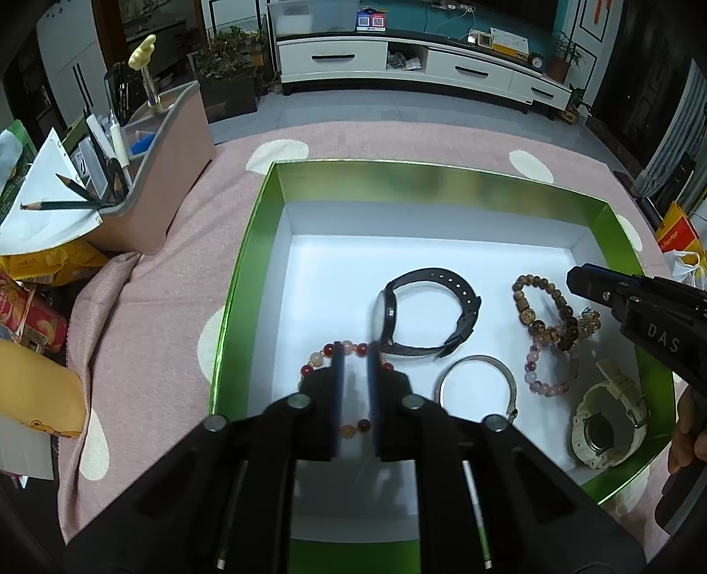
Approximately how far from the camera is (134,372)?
150 mm

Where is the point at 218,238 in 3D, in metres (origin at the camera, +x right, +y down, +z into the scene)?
(-0.116, -0.035, 0.213)

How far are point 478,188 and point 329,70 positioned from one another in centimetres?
153.9

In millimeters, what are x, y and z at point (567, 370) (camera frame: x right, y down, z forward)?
(165, 70, 152)

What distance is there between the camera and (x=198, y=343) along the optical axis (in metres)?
0.17

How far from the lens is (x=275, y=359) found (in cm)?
16.1

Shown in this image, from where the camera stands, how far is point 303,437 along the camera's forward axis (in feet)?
0.22

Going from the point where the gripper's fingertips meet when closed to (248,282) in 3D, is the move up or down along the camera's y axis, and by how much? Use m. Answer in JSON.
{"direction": "up", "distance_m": 0.033}

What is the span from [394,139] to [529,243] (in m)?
0.19

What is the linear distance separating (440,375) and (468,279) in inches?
3.02

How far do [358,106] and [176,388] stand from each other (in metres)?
1.49

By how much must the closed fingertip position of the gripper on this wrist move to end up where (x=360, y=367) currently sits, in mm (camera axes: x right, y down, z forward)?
(4, 19, 30)

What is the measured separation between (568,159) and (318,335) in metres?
0.46

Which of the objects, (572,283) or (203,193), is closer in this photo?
(572,283)

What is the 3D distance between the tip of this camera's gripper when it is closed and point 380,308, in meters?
0.04

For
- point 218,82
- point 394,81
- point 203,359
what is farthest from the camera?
point 394,81

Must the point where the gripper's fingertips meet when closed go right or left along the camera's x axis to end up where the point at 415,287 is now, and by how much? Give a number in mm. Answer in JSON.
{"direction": "right", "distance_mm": 44}

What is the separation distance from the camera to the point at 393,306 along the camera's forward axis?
0.479 feet

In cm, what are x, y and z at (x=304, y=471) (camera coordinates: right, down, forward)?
(-2.8, 11.1, 12.6)

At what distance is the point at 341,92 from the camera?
4.361ft

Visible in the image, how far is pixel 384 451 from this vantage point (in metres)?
0.06

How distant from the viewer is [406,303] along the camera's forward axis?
0.18m

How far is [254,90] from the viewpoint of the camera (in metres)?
1.12

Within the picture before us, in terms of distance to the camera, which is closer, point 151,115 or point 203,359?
point 203,359

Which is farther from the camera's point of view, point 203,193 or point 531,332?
point 203,193

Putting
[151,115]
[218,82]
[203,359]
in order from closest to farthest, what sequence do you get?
[203,359] < [151,115] < [218,82]

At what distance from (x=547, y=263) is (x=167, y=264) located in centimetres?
34.1
